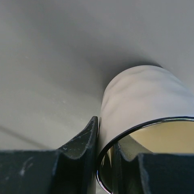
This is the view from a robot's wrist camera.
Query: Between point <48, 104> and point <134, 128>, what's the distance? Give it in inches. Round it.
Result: 5 in
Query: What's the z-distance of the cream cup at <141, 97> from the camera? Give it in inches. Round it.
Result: 4 in
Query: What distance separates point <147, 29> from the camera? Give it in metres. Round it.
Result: 0.14 m
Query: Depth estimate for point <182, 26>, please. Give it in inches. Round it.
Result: 5 in
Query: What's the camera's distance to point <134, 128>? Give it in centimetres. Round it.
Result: 8 cm
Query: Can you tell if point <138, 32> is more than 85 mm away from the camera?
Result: yes
